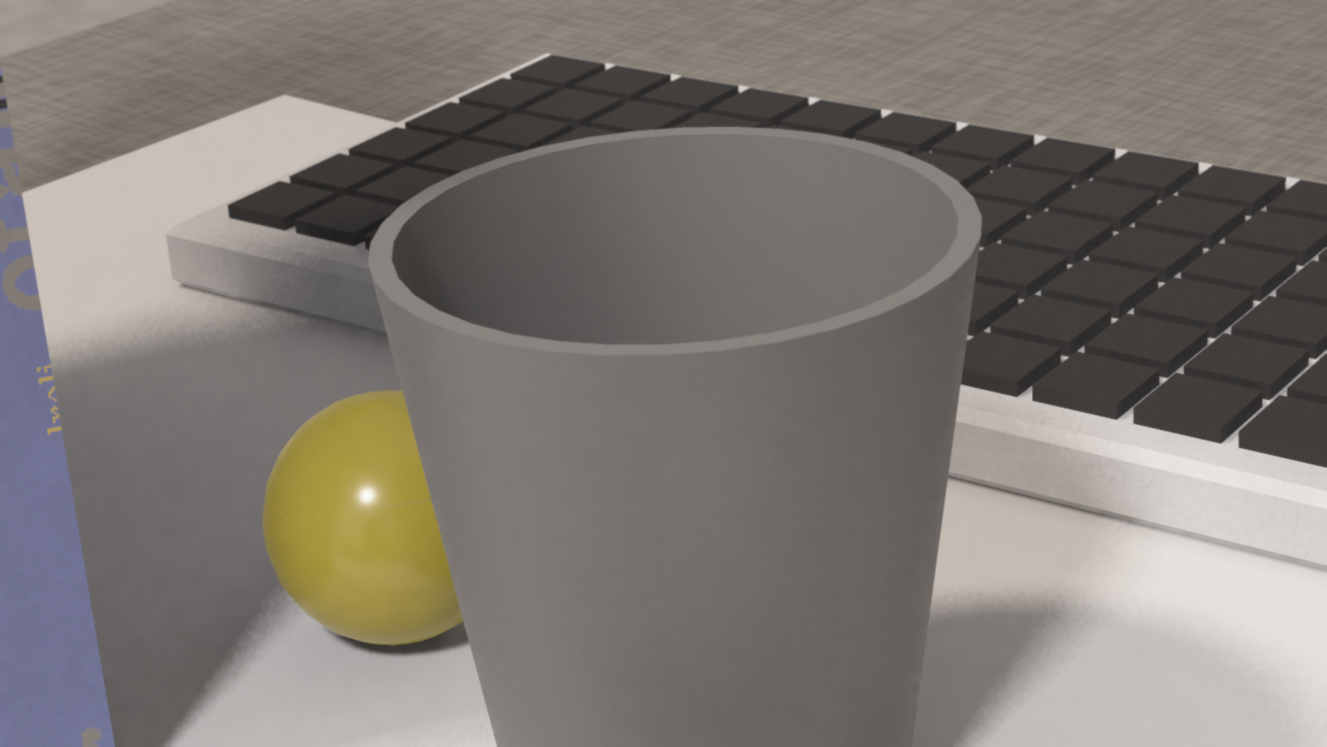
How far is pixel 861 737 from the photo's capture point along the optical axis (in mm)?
359

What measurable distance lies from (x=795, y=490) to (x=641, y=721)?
0.129 feet

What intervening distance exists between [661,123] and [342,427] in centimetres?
20.1

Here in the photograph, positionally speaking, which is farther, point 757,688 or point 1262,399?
point 1262,399

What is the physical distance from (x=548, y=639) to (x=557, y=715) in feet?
0.041

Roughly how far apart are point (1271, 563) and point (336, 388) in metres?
0.184

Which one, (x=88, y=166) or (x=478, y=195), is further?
(x=88, y=166)

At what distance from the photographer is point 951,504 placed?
1.527 feet

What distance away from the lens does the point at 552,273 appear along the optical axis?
387 millimetres

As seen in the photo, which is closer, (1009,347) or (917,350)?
(917,350)

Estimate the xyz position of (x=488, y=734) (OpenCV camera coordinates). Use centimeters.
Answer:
(-2.6, 5.4, 40.7)

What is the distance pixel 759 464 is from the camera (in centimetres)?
32.7

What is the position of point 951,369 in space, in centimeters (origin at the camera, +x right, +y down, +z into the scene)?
(3.6, -0.1, 34.4)

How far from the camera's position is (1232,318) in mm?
492

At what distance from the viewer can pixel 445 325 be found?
12.96 inches

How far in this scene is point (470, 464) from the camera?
1.112ft

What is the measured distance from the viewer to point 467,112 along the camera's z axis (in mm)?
617
